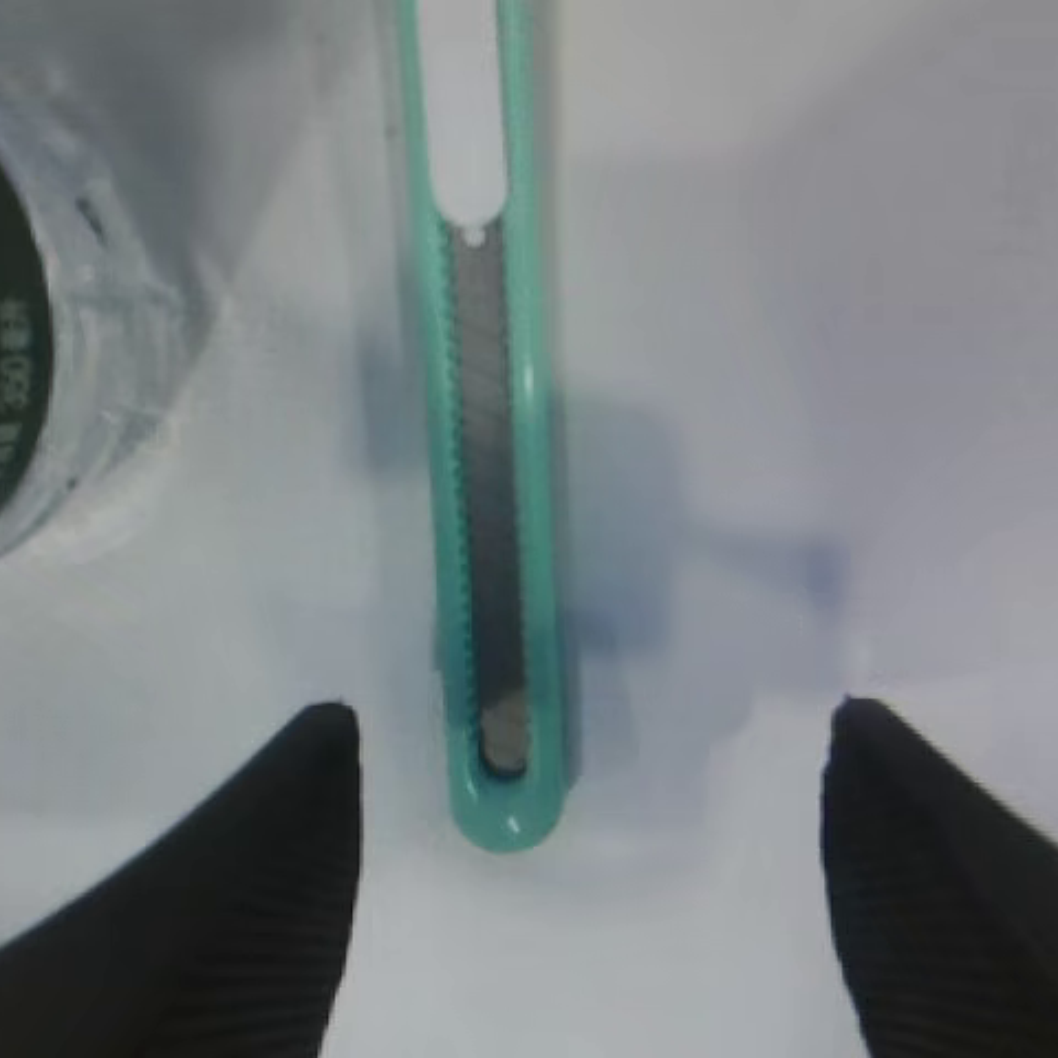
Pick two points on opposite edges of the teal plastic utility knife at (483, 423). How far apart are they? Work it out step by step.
Real span ≈ 1.5 cm
Endpoints: (430, 426), (549, 421)
Span in pixels = sqrt((549 - 430)^2 + (426 - 421)^2) = 119 px
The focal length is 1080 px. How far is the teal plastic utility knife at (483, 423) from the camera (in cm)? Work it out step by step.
Depth = focal length * real span / span in pixels = 1080 * 1.5 / 119 = 13.6 cm
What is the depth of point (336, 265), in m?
0.141
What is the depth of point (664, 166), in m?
0.137
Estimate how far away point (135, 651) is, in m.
0.150
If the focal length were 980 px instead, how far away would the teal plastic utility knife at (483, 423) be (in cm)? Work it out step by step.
Depth = focal length * real span / span in pixels = 980 * 1.5 / 119 = 12.4 cm
